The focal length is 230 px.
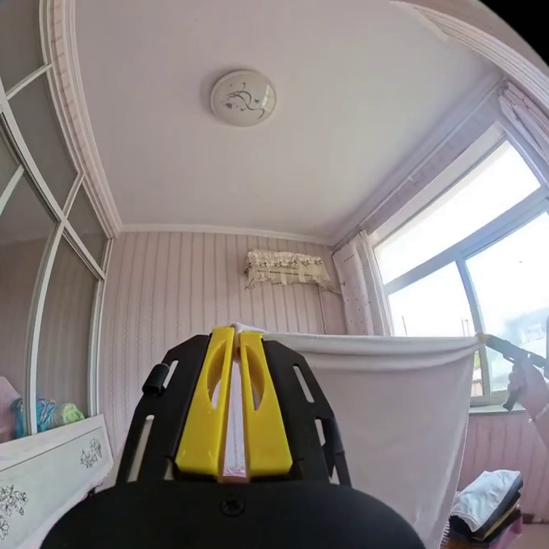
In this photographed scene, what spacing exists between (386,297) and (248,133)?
220.1 centimetres

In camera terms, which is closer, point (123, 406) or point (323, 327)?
point (123, 406)

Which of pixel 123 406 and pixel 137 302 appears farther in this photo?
pixel 137 302

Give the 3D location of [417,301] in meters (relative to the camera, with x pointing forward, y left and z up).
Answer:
(2.287, -1.599, -0.216)

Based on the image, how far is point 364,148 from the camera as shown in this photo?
75.00 inches

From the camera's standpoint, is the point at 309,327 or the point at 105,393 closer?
the point at 105,393

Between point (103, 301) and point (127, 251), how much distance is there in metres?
0.67

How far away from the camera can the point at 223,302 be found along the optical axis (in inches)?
94.88

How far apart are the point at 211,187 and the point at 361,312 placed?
85.44 inches

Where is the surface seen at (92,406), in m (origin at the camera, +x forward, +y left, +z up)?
(1.425, 1.711, -1.165)

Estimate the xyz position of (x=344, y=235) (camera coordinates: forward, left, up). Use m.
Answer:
(3.101, -0.963, 0.551)

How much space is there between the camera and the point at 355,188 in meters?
2.41

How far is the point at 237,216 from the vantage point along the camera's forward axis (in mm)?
2639

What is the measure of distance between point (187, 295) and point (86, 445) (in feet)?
5.86

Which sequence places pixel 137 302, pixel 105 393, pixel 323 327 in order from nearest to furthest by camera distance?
pixel 105 393, pixel 137 302, pixel 323 327

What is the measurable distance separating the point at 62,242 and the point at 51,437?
59.85 inches

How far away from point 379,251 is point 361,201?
2.247 ft

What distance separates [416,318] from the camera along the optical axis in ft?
7.38

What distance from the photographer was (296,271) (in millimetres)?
2730

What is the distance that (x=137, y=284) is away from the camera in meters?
2.19

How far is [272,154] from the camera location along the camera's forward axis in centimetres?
194.7

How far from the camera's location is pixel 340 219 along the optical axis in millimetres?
2901

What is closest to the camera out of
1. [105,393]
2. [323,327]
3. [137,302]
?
[105,393]
